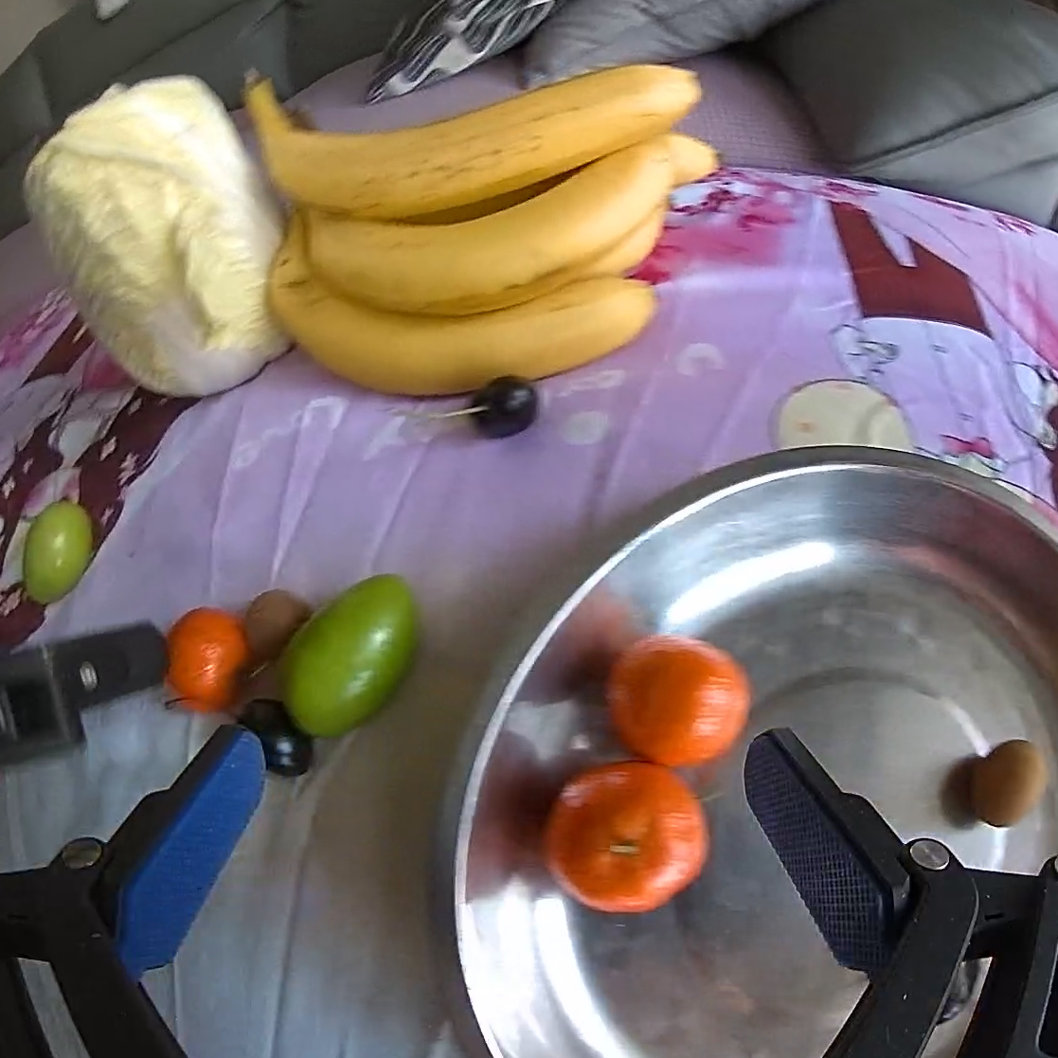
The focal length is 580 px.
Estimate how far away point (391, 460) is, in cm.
22.5
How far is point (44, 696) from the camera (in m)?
0.080
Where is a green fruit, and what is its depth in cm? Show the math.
Position in the image: (344, 662)
Endpoints: (319, 612), (386, 700)
Span in pixels = sqrt((386 - 319)^2 + (700 - 612)^2) = 111 px
Physical span: about 3.3 cm
Depth = focal length * physical span / span in pixels = 580 * 3.3 / 111 = 17.2 cm
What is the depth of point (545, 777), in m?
0.150
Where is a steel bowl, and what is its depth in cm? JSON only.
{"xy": [906, 616], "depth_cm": 15.4}
